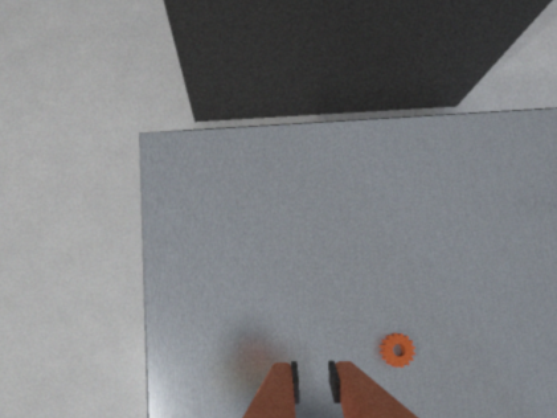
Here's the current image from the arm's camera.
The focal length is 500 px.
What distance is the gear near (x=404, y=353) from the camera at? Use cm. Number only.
37.0
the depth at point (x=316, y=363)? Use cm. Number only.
37.4
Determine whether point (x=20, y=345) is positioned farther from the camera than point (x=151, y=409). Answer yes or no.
Yes.
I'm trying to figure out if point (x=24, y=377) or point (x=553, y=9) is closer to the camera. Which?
point (x=24, y=377)
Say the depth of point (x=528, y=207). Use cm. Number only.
41.5
